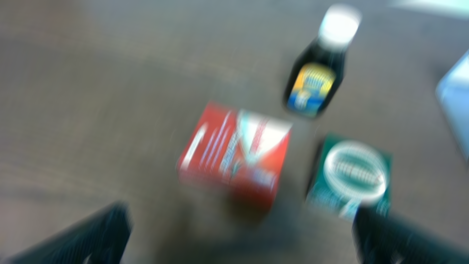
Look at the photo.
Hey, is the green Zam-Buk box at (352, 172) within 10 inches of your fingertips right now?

yep

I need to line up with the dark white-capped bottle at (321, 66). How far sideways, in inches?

3.3 inches to the right

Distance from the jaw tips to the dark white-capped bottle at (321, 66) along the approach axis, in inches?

around 6.5 inches

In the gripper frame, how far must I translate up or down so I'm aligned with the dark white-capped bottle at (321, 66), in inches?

1.1 inches up

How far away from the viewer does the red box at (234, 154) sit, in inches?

around 8.1 inches

